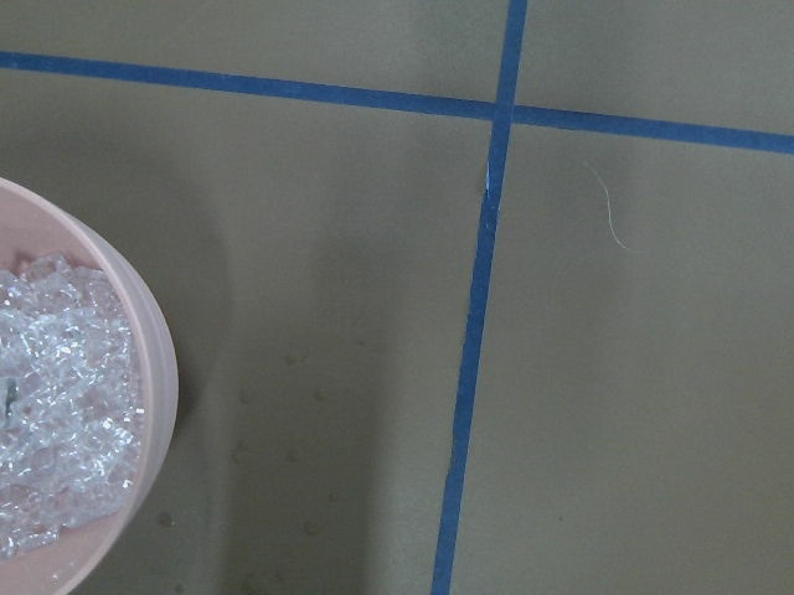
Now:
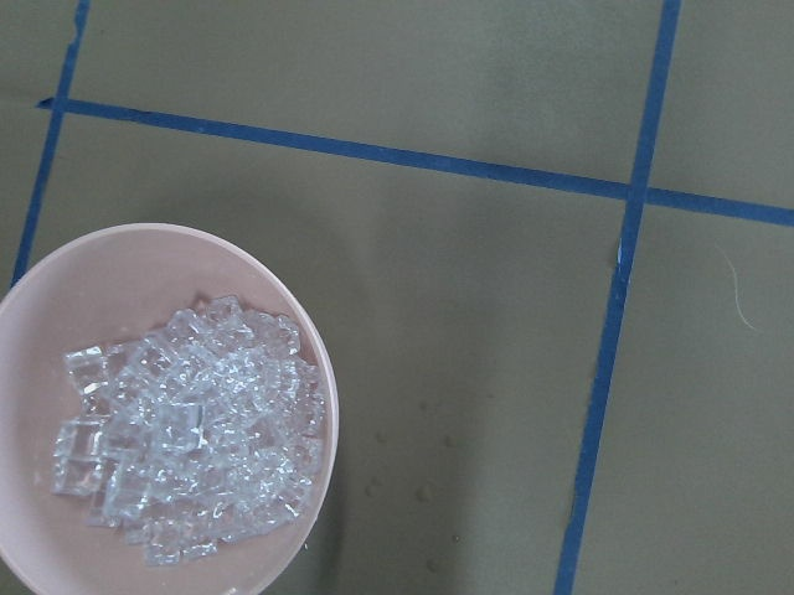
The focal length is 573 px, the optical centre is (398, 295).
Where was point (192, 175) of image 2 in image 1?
[9, 118]
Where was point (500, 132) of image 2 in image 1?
[354, 50]
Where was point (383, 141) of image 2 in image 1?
[225, 68]
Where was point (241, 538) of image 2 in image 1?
[85, 522]
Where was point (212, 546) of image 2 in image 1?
[52, 533]
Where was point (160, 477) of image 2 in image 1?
out of view
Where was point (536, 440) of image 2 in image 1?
[411, 386]
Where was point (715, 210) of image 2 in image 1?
[584, 125]
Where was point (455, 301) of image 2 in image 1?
[316, 243]
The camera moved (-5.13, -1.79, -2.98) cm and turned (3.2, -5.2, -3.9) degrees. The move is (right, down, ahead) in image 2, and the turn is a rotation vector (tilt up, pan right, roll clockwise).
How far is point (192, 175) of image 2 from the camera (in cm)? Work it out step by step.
Match in image 1: (9, 118)
Lens distortion: small
With the camera's turn undone = (9, 118) rotated by (-3.2, 5.2, 3.9) degrees = (97, 138)
Shift in x = 97 - 192 = -95 px
Pixels from centre = 97 - 398 = -301 px
Depth = (focal length × move right - pixels from centre × move ahead) / shift = (573 × (-5.13) - (-301) × (-2.98)) / (-95) = (-2939.49 - 896.98) / (-95) = -3836.47 / (-95) = 40.4 cm
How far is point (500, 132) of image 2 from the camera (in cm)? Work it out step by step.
Match in image 1: (354, 50)
Lens distortion: small
With the camera's turn undone = (354, 50) rotated by (-3.2, 5.2, 3.9) degrees = (422, 87)
Shift in x = 422 - 500 = -78 px
Pixels from centre = 422 - 398 = 24 px
Depth = (focal length × move right - pixels from centre × move ahead) / shift = (573 × (-5.13) - 24 × (-2.98)) / (-78) = (-2939.49 - (-71.52)) / (-78) = -2867.97 / (-78) = 36.8 cm
